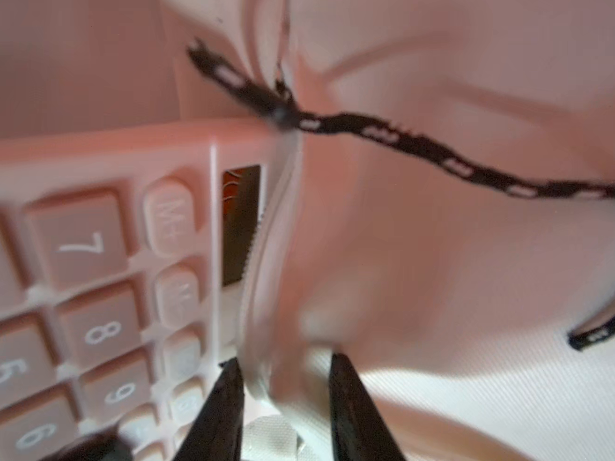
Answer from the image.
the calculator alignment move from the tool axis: 1.9in to the left, 1.8in up
